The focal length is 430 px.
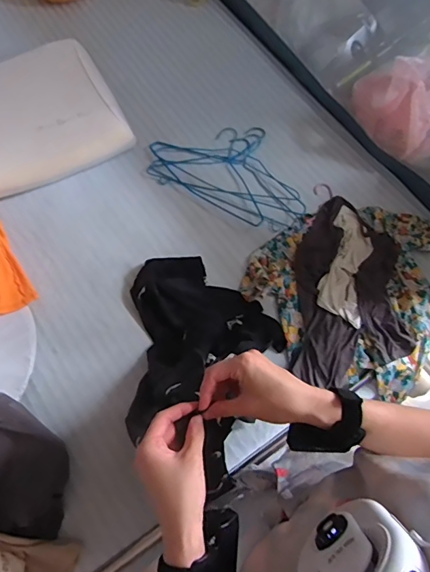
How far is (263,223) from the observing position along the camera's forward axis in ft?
3.455

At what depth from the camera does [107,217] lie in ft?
3.500

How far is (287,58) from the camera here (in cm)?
121.5

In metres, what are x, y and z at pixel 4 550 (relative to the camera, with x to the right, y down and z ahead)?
(-0.355, 0.447, 0.726)

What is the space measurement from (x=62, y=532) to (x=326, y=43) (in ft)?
4.506

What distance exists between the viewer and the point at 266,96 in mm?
1222

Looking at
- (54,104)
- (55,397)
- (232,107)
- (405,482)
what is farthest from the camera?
(232,107)

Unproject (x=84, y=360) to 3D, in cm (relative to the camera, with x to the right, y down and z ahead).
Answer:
(-27.8, 15.9, 92.0)

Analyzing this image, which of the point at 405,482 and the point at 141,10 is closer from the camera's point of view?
the point at 405,482

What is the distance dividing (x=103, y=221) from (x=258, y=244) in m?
0.385

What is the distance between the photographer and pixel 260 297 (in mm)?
943

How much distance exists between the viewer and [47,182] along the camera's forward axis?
1.088 meters

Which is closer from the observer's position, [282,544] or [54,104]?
[282,544]

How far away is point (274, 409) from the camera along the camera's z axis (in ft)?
1.460

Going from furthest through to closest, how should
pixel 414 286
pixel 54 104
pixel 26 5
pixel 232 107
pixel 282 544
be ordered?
pixel 26 5 > pixel 232 107 > pixel 54 104 > pixel 414 286 > pixel 282 544

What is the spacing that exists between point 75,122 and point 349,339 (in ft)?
2.747

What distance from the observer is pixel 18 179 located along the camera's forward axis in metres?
1.066

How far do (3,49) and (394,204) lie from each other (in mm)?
1174

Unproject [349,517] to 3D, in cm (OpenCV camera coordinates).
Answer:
(10.3, 17.8, 33.0)

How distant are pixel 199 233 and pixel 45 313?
398 mm

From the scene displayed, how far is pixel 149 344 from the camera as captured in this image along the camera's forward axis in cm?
93.4

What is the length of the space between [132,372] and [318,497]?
0.565 m

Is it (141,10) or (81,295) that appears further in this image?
(141,10)
